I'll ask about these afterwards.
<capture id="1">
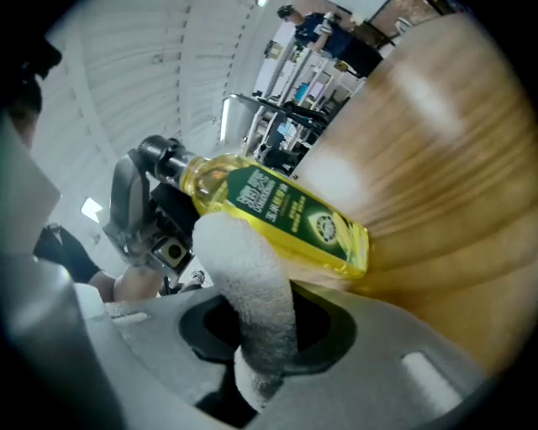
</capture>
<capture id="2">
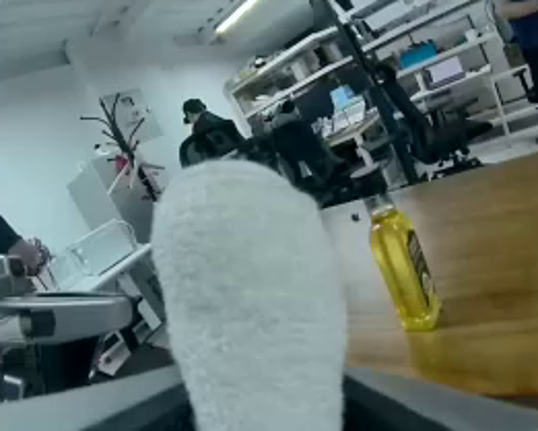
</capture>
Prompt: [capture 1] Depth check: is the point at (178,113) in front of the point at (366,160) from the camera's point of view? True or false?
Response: False

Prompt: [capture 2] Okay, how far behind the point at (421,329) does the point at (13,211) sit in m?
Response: Approximately 1.8 m.

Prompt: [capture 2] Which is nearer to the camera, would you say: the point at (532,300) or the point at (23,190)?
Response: That would be the point at (532,300).

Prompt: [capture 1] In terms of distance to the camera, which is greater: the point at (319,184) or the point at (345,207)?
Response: It's the point at (319,184).

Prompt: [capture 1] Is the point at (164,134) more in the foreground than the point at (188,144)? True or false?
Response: True

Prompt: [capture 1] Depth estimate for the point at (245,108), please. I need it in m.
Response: About 3.1 m.

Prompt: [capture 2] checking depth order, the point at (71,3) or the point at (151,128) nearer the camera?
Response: The point at (71,3) is nearer the lens.

